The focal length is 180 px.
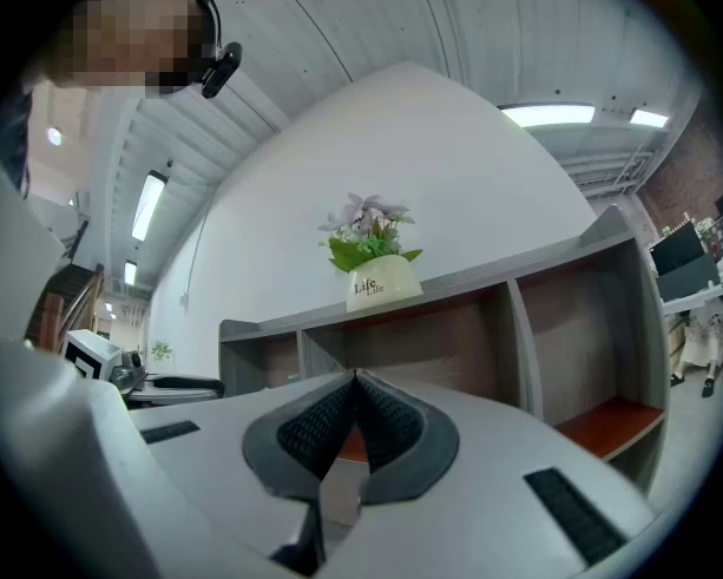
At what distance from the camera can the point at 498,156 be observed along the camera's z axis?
12.78 inches

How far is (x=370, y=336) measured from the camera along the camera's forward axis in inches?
14.45

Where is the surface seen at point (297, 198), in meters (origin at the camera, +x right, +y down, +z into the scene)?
(-0.241, -0.345, 0.609)

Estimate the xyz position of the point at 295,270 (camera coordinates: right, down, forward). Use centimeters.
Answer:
(-19.8, -5.6, 51.3)

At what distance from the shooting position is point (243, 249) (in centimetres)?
70.2

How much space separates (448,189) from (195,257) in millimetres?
1699

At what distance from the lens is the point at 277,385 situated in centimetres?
43.7

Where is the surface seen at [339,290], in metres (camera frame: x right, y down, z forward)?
(-0.054, 0.003, 0.429)

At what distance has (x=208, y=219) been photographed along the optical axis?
1.190m

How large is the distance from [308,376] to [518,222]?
49.6cm

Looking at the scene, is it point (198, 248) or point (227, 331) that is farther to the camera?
point (198, 248)

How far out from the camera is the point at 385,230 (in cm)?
29.2

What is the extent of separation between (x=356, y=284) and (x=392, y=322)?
12.7 cm

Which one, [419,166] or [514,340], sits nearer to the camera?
[514,340]

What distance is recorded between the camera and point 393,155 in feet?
1.523

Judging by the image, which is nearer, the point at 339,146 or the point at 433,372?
the point at 433,372

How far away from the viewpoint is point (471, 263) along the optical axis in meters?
0.314

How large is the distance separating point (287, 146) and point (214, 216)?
0.838 metres

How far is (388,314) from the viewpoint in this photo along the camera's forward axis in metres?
0.250

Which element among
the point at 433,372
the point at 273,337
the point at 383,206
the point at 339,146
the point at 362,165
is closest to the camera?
the point at 383,206

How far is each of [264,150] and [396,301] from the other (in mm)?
1514

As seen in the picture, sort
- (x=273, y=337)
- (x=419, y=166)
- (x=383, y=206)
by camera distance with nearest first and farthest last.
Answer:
(x=383, y=206) → (x=273, y=337) → (x=419, y=166)

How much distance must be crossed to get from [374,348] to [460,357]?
167 millimetres
